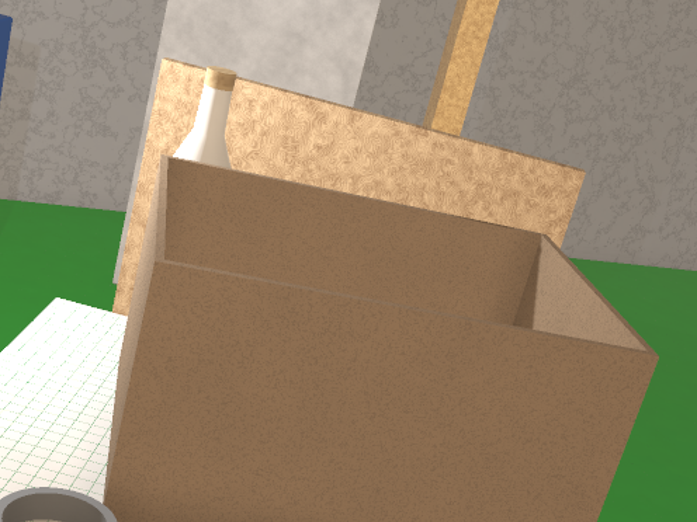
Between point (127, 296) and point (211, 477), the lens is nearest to point (211, 477).
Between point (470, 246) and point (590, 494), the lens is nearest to point (590, 494).
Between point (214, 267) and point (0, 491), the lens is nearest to point (0, 491).
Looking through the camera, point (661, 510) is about 99.8 in away.
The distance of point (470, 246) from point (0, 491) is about 20.6 in.
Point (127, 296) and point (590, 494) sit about 35.0 in from each other.
